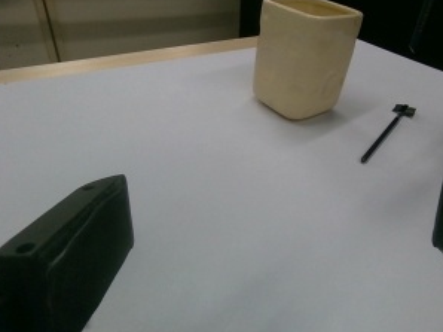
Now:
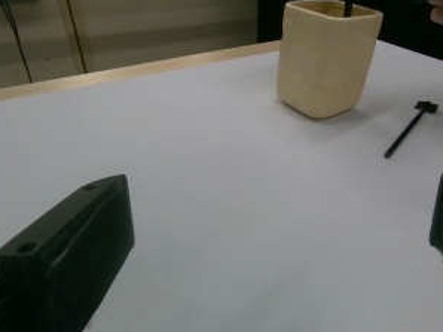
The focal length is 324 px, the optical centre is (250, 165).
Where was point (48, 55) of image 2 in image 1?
[17, 41]
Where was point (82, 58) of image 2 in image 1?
[55, 46]
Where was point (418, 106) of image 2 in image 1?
[396, 109]
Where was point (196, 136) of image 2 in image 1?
[166, 135]
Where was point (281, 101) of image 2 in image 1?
[258, 101]
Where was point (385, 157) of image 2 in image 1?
[362, 161]
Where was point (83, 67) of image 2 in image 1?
[57, 55]
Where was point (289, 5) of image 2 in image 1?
[267, 0]
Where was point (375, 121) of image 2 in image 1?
[353, 123]
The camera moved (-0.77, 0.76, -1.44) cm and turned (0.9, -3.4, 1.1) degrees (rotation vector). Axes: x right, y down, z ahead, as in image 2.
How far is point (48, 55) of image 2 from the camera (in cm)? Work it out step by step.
In image 1: (17, 41)
Lens distortion: small
Without the rotation = (17, 41) rotated by (-0.9, 3.4, -1.1) degrees = (44, 56)
Shift in x = 44 − 48 = -4 px, too small to triangulate
Depth ≈ 126.8 cm
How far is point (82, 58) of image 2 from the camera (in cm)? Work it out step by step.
In image 1: (55, 46)
Lens distortion: small
Without the rotation = (55, 46) rotated by (-0.9, 3.4, -1.1) degrees = (79, 59)
Shift in x = 79 − 82 = -3 px, too small to triangulate
Depth ≈ 136.3 cm
